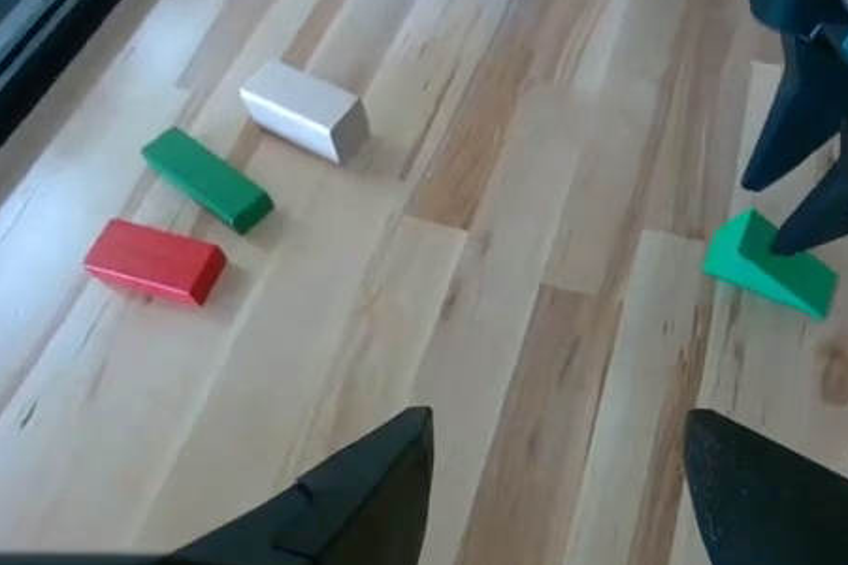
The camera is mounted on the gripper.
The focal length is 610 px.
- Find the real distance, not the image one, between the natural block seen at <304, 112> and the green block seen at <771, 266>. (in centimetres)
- About 25.5 centimetres apart.
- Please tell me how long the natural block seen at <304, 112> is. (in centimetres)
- About 7.0 centimetres.
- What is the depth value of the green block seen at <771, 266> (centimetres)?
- 30.2 centimetres or so.
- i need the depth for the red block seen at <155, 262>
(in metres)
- It's 0.302 metres away.
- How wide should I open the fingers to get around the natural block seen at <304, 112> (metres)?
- Maybe 0.038 metres.
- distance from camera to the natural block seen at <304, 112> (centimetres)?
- It's roughly 32.4 centimetres from the lens.
